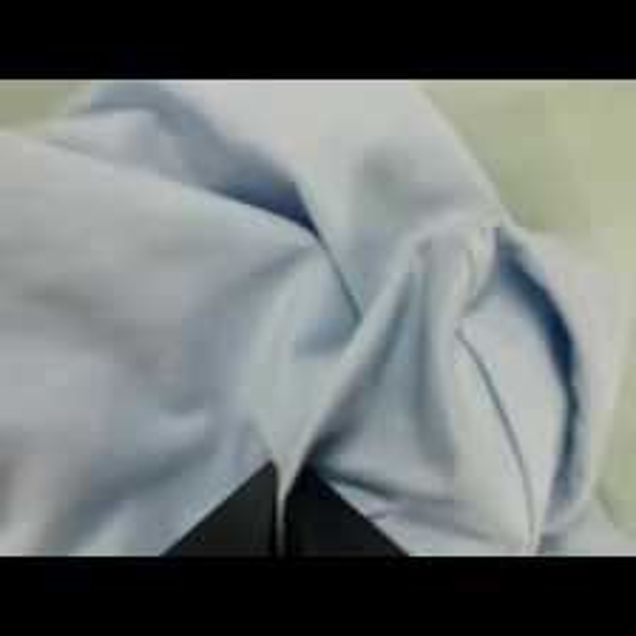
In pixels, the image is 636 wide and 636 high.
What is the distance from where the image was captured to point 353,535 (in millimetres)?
140
